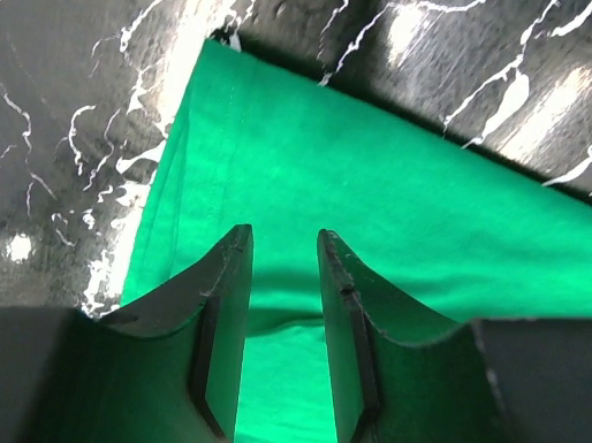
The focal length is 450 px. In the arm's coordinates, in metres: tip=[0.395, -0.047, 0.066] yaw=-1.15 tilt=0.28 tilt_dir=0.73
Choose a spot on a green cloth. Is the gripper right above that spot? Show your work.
Green cloth: pixel (274, 152)
Where the gripper would land: (296, 164)
Gap right in the picture ≈ -0.010 m
Gap up in the picture ≈ 0.005 m
Picture right, in the arm's axes = (cos(yaw), sin(yaw)) = (cos(-1.15), sin(-1.15)) = (0.408, -0.913)
Picture up, in the arm's axes = (-sin(yaw), cos(yaw)) = (0.913, 0.408)
Move = gap right × picture right + gap up × picture up = -0.010 × (0.408, -0.913) + 0.005 × (0.913, 0.408) = (0.000, 0.011) m
Goal = tip + move = (0.395, -0.047) + (0.000, 0.011) = (0.395, -0.036) m
Distance to move = √(0.000² + 0.011²) = 0.011 m
Lined up (within 0.02 m)? 0.011 < 0.02, so yes
